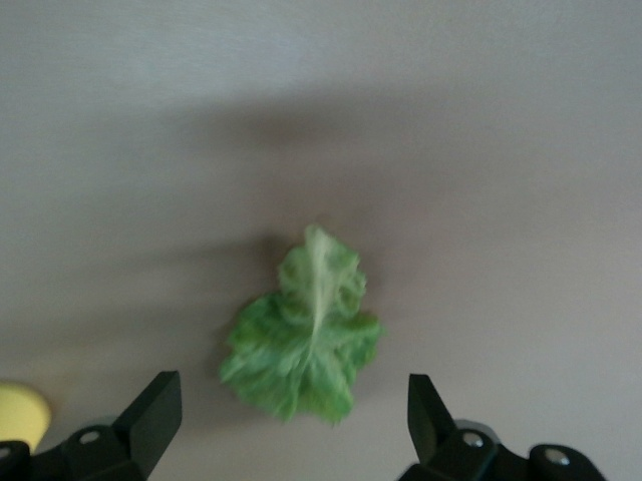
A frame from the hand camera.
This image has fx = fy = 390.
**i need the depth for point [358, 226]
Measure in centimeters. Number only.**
28

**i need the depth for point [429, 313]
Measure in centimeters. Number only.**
32

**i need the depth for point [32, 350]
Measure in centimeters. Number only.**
27

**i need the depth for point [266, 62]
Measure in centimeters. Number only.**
23

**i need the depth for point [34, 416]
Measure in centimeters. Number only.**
28

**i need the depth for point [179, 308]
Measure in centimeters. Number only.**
28

